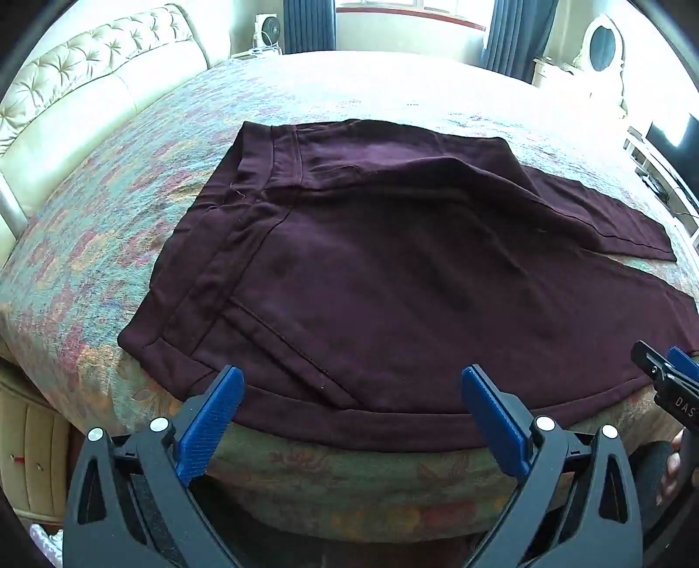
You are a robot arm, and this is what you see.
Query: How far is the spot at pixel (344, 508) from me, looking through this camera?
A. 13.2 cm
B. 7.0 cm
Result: A.
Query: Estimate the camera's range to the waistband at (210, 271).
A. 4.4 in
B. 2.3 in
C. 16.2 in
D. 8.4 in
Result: D.
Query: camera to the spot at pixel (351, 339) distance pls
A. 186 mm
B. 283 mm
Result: A.
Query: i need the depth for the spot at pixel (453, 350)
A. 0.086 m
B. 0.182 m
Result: B.
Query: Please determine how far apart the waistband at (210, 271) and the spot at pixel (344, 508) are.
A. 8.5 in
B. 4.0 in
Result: A.
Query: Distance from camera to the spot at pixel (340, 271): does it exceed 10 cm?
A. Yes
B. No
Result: A.
